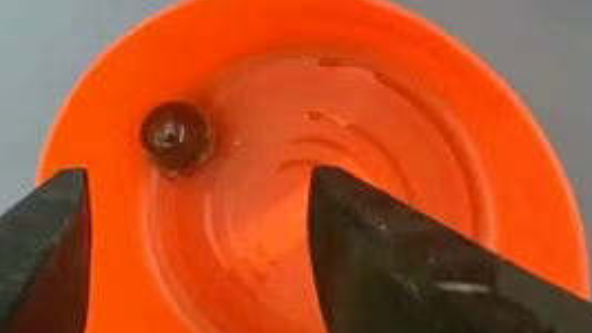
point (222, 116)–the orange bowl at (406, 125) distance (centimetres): 5
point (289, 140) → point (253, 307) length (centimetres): 5
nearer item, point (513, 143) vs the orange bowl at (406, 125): point (513, 143)
